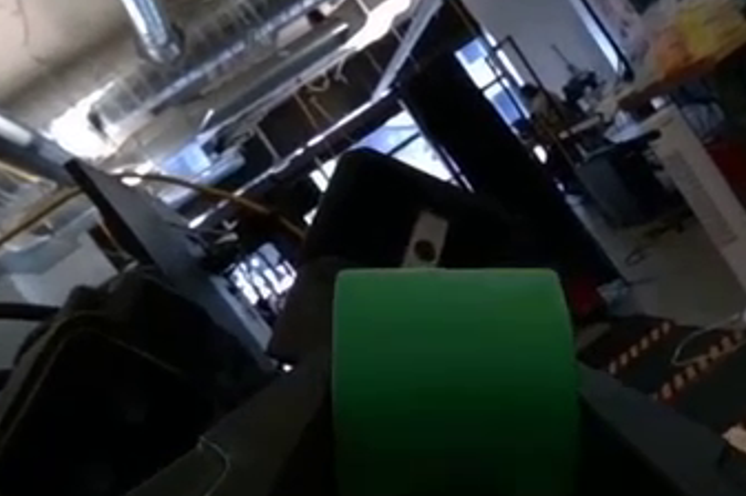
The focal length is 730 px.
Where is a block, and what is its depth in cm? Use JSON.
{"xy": [454, 399], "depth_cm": 8.9}
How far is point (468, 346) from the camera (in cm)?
9.1
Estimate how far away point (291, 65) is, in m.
5.231
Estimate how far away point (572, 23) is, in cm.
514.0
